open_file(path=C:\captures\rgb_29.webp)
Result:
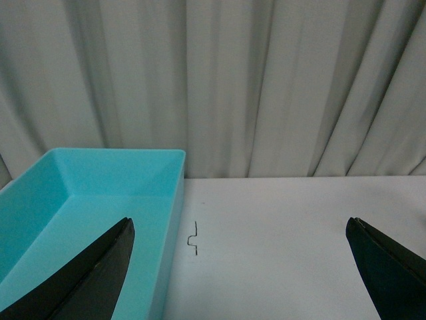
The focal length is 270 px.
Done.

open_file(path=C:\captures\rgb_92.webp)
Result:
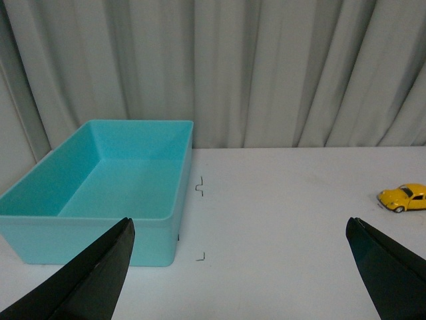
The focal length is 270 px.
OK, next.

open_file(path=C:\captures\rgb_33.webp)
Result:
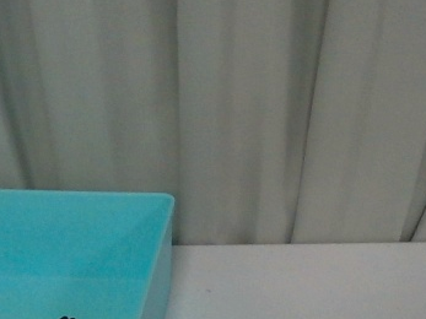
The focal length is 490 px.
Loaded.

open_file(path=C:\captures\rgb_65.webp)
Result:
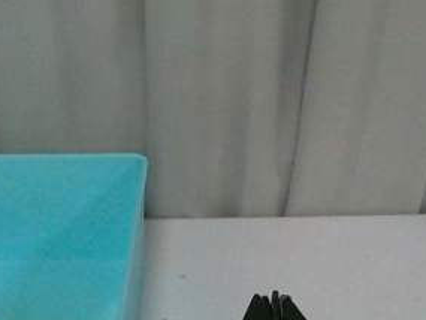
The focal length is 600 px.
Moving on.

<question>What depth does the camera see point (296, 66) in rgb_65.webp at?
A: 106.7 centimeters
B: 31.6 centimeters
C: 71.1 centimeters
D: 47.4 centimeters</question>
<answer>D</answer>
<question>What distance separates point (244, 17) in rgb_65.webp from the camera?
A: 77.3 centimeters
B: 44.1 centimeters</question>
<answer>B</answer>
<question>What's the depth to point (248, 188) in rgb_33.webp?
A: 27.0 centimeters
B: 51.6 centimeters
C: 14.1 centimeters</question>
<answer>B</answer>
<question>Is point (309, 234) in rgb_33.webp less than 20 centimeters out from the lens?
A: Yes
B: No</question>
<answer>B</answer>
